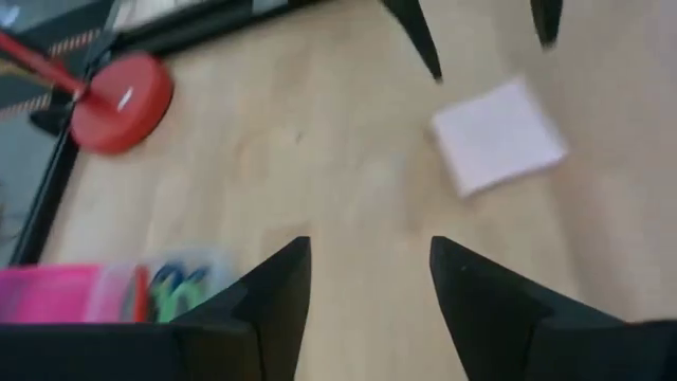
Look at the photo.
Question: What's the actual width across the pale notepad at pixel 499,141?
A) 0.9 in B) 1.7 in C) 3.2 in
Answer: C

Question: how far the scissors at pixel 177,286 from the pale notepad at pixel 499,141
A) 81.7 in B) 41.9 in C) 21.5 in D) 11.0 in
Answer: D

